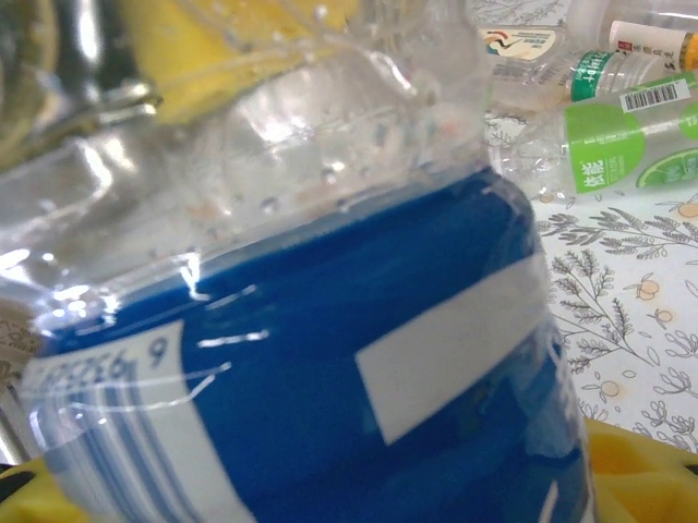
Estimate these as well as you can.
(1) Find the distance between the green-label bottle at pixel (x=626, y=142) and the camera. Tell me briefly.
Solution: The camera is 10.2 inches from the green-label bottle at pixel (x=626, y=142).
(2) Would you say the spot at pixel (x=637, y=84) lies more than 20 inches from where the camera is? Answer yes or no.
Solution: No
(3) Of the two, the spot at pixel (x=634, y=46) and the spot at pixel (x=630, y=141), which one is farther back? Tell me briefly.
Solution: the spot at pixel (x=634, y=46)
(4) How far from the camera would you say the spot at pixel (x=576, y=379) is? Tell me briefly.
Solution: 10.2 inches.
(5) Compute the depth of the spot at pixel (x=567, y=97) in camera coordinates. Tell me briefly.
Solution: The depth is 13.0 inches.
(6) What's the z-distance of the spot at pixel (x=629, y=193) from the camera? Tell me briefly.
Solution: Approximately 11.6 inches.
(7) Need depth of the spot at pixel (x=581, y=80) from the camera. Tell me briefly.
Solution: 12.3 inches.
